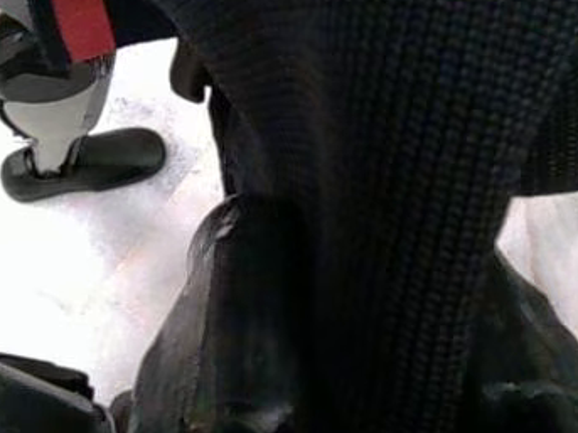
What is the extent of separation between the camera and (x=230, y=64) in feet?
0.227

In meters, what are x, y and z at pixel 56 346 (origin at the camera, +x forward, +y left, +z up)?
(0.714, 0.249, -0.139)

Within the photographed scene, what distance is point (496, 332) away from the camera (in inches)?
2.47

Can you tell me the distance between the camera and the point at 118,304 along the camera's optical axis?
28.99 inches

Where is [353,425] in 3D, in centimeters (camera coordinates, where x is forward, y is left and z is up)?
(6.1, -0.6, -1.9)

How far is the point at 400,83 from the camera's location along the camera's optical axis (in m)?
0.056

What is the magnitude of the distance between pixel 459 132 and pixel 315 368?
0.025 metres

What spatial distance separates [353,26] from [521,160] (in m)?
0.018

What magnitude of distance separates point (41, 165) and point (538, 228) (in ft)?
2.007

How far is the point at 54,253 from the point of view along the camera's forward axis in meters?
0.756

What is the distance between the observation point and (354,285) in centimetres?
5.9

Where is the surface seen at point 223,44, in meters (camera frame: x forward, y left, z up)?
(0.068, 0.007, 0.017)

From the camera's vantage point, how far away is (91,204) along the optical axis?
781 millimetres

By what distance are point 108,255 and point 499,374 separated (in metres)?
0.735

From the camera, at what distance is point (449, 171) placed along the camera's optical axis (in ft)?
0.183

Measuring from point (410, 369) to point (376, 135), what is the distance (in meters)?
0.020

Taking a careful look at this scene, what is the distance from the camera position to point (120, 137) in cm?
76.9
